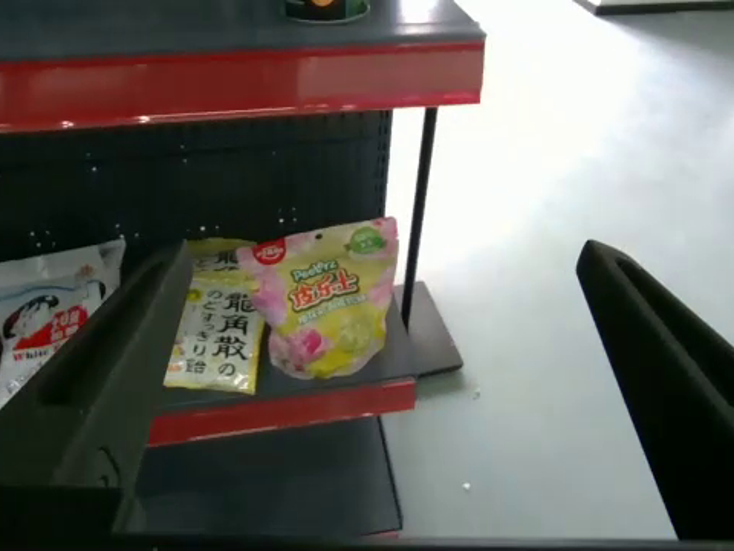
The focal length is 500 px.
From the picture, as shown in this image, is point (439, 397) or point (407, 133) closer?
point (439, 397)

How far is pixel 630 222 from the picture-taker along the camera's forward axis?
178.9 centimetres

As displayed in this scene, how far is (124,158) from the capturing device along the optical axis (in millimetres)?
670

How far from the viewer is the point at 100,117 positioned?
11.87 inches

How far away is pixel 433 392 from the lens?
4.240 ft

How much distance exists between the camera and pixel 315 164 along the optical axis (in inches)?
28.97

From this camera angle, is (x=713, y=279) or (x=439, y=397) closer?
(x=439, y=397)

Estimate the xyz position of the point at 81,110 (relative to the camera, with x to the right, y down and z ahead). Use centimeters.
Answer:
(-17.4, -10.0, 29.8)

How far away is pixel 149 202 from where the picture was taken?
2.380 feet

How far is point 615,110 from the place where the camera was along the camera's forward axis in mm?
2250

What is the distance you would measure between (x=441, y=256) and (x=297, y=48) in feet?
4.324

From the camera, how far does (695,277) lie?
5.357 feet

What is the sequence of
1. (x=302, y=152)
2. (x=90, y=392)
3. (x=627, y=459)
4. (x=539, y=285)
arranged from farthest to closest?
1. (x=539, y=285)
2. (x=627, y=459)
3. (x=302, y=152)
4. (x=90, y=392)

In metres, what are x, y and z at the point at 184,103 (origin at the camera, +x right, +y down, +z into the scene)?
(-0.114, -0.107, 0.309)

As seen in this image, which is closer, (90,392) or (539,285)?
(90,392)

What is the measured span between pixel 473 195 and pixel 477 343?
630 mm

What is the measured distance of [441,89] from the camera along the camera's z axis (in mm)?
340

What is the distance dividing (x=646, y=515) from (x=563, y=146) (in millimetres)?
1399

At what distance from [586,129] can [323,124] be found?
1.785 metres

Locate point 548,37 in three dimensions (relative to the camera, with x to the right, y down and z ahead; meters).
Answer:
(0.951, -1.252, 2.685)

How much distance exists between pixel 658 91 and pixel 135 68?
8.755ft

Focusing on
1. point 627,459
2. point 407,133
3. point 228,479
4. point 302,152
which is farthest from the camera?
point 407,133

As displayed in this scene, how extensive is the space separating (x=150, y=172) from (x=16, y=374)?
1.011 ft
